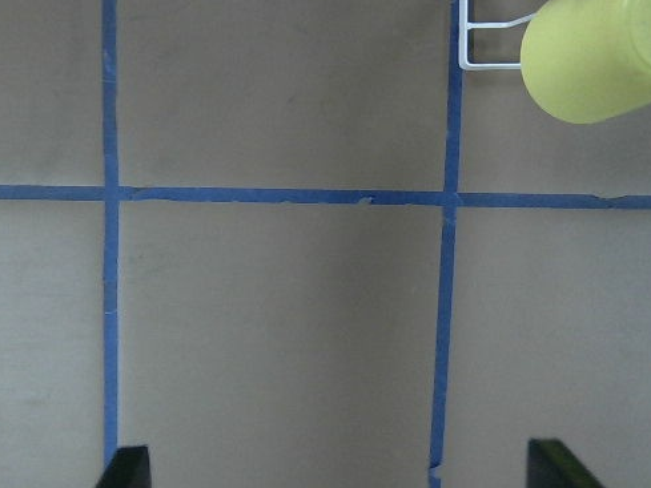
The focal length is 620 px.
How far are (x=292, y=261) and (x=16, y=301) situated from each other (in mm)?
199

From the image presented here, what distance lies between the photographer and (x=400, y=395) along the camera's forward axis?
461 mm

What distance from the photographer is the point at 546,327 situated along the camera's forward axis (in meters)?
0.463

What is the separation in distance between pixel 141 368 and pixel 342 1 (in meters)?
0.296

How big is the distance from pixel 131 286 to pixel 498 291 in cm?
26.5

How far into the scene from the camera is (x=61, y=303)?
43.4cm

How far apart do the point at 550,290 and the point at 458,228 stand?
0.269 ft

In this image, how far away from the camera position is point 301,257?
1.454 ft

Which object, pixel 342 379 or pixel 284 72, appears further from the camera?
pixel 342 379

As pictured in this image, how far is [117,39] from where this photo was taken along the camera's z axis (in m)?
0.415

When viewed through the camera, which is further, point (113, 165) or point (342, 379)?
point (342, 379)

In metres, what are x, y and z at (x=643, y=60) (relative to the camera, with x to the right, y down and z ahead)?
(0.142, -0.082, 0.284)

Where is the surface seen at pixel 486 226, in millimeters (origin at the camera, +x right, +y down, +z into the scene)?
(115, -12, 451)

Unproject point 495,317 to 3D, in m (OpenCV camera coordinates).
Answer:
(0.123, 0.053, 0.459)

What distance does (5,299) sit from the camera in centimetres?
43.1

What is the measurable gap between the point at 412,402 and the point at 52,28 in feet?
1.205

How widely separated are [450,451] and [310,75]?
294 mm

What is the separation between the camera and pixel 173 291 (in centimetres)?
43.9

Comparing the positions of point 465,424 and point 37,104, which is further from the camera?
point 465,424

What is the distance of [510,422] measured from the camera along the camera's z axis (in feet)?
1.541

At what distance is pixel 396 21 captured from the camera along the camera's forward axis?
1.405 feet
